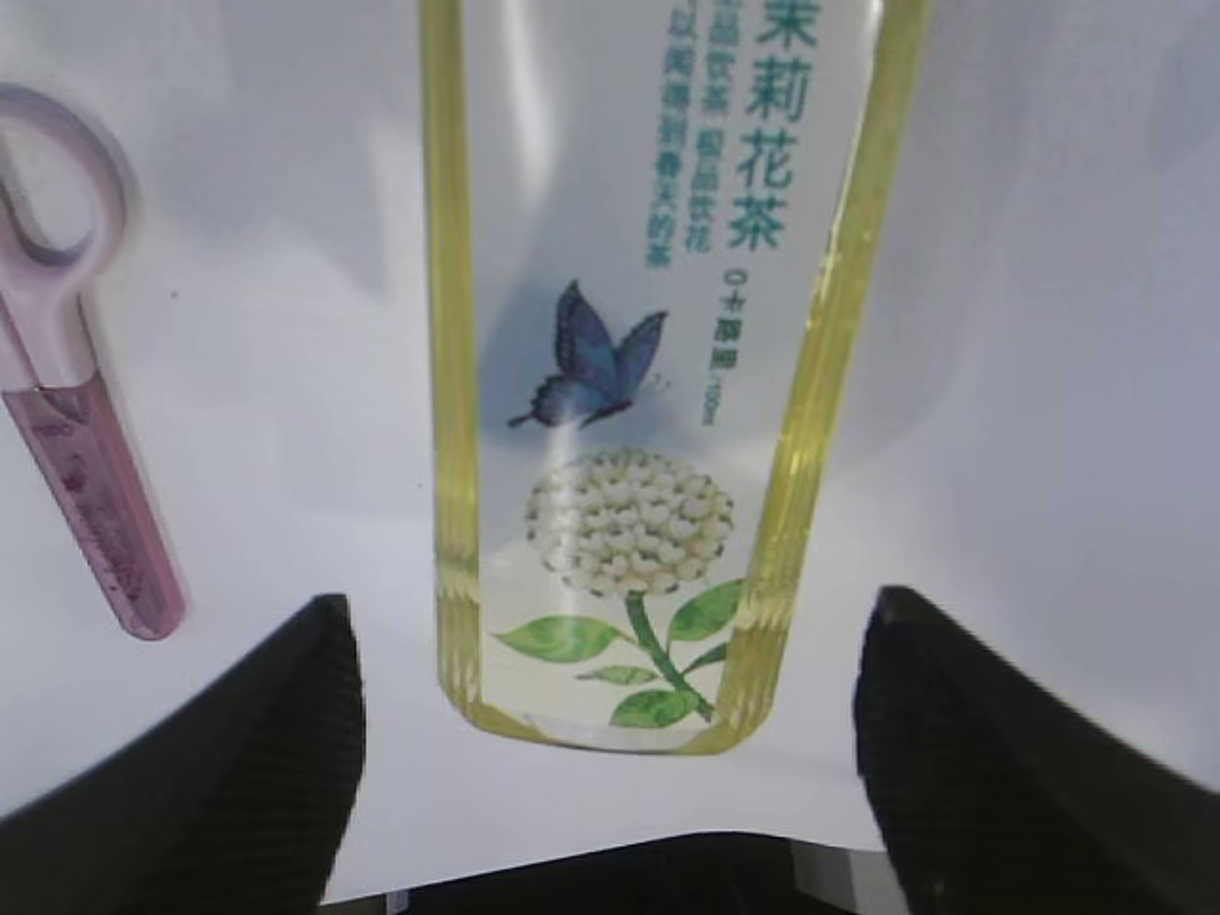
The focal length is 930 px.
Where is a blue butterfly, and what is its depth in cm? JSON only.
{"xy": [595, 386], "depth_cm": 11.8}
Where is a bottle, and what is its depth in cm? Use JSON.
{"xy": [658, 176], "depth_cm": 10.3}
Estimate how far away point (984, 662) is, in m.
0.097
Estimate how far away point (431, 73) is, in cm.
10.7
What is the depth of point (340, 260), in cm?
17.6
